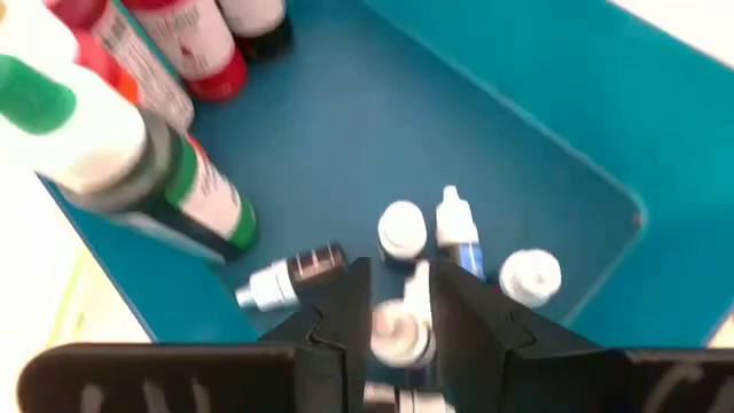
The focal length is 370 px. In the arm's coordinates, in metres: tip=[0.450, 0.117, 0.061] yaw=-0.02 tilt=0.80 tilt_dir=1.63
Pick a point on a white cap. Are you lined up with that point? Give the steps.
White cap: pixel (531, 267)
Going straight down, the gripper lands at: (404, 303)
Gap right in the picture: about 0.043 m
Gap up in the picture: about 0.006 m
Picture right, in the arm's axes = (cos(yaw), sin(yaw)) = (cos(-0.02), sin(-0.02)) = (1.000, -0.020)
Picture up, in the arm's axes = (-sin(yaw), cos(yaw)) = (0.020, 1.000)
Move = gap right * picture right + gap up * picture up = 0.043 * (1.000, -0.020) + 0.006 * (0.020, 1.000) = (0.043, 0.005) m
Target = tip + move = (0.450, 0.117) + (0.043, 0.005) = (0.493, 0.122) m
Distance to move = sqrt(0.043^2 + 0.005^2) = 0.043 m
Lined up (within 0.02 m)? 0.043 >= 0.02, so no
